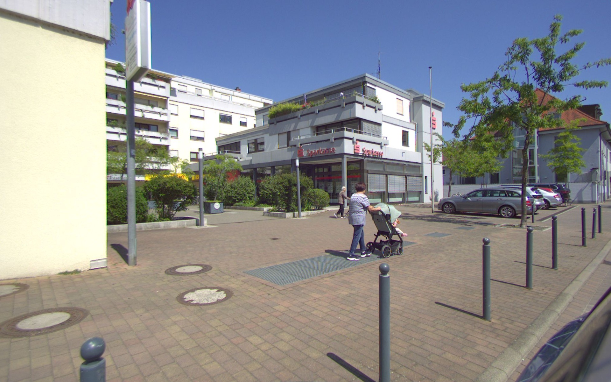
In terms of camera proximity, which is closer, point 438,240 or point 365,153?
point 438,240

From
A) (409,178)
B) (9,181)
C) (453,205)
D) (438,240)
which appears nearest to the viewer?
(9,181)

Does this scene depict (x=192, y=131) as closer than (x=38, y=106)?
No

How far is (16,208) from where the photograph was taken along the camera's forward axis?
15.7ft

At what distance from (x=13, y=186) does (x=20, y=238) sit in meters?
0.77

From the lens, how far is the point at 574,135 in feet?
84.8

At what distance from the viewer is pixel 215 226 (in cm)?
1267

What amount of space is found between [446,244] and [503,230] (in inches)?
158

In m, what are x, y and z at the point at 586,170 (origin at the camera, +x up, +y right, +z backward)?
(1.59, 28.02, -31.06)

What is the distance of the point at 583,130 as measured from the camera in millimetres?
31226

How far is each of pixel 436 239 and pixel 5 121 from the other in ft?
31.6

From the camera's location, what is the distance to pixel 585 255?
23.6ft

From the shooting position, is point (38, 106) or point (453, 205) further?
point (453, 205)

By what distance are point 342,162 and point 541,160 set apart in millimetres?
25991

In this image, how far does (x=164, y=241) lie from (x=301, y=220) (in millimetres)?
7115

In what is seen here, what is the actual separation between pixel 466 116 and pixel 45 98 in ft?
43.4

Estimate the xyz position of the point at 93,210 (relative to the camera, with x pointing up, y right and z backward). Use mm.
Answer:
(-392, -3608, -5476)

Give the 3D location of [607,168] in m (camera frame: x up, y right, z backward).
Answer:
(1.96, 32.56, -33.62)

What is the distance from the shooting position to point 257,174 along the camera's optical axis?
3132 centimetres

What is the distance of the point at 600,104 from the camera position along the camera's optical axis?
33129mm

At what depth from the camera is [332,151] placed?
69.8 ft

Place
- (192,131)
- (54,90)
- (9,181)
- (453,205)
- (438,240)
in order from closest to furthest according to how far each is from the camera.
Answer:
(9,181)
(54,90)
(438,240)
(453,205)
(192,131)

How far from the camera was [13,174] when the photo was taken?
477 cm
